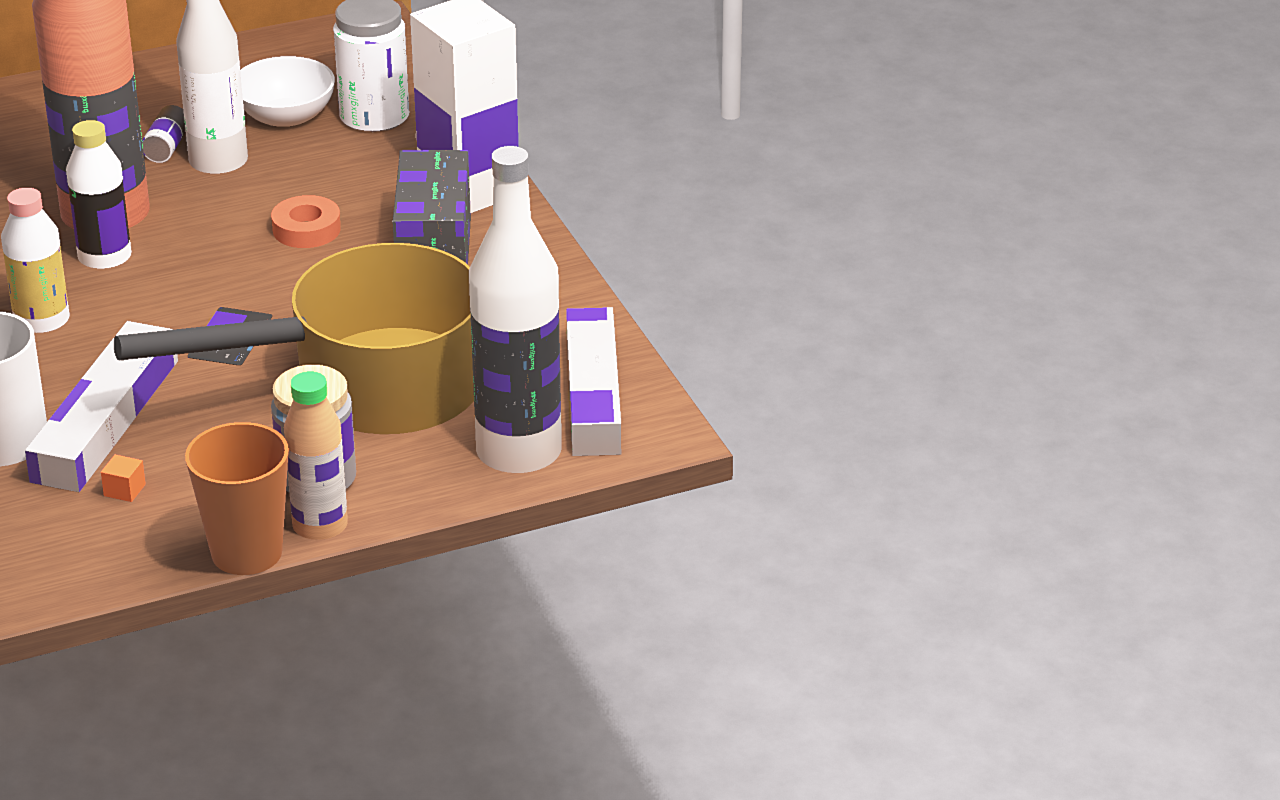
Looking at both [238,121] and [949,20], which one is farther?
[949,20]

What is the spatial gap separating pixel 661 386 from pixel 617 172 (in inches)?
63.37

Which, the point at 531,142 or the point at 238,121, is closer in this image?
the point at 238,121

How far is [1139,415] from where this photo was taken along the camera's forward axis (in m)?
3.79

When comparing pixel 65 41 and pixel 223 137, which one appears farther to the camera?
pixel 223 137

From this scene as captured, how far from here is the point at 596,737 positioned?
329.9cm

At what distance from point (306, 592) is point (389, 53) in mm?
776

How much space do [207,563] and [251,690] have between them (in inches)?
35.36

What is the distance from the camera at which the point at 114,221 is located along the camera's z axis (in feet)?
9.29

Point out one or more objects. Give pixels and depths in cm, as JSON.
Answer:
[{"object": "box", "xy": [465, 86], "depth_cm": 284.9}]

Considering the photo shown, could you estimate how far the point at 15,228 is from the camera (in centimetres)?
271.0

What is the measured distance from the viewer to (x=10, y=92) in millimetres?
3129

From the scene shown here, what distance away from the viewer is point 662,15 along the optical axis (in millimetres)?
4655

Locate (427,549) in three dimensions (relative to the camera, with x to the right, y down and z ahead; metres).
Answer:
(-0.182, 0.128, 2.536)

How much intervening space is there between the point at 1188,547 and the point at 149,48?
1368 mm

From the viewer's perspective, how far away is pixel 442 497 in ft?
8.41

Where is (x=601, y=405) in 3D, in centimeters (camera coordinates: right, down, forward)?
(-3.4, 0.5, 261.1)

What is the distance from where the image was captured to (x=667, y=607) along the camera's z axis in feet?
11.42
